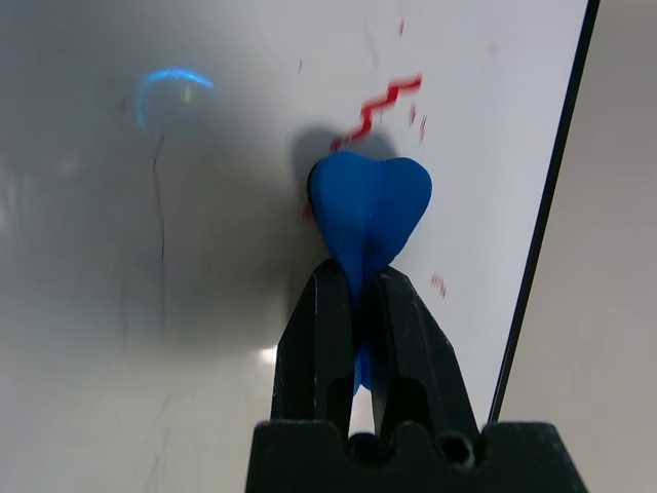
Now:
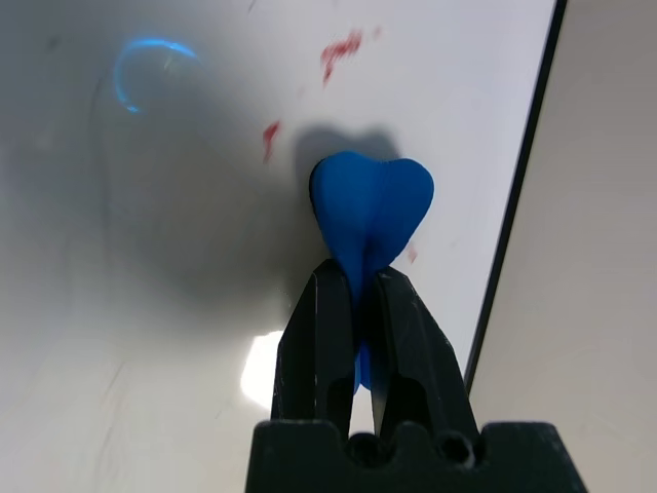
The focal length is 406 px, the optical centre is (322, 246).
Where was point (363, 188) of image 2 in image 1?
moved
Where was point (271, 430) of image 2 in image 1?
on the gripper
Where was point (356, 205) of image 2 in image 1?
moved
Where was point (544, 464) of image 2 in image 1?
on the gripper
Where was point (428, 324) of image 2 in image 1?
on the gripper
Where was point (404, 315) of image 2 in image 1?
on the gripper
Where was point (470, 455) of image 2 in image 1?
on the gripper
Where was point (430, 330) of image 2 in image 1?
on the gripper
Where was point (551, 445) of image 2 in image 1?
on the gripper
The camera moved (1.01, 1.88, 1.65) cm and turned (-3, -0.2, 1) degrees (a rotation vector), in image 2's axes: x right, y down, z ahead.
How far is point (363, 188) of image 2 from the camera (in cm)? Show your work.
Match in image 1: it moved, so can't triangulate
Depth ≈ 11.6 cm
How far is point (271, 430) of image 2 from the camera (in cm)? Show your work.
Match in image 1: it moves with the camera, so can't triangulate
Depth ≈ 6.0 cm
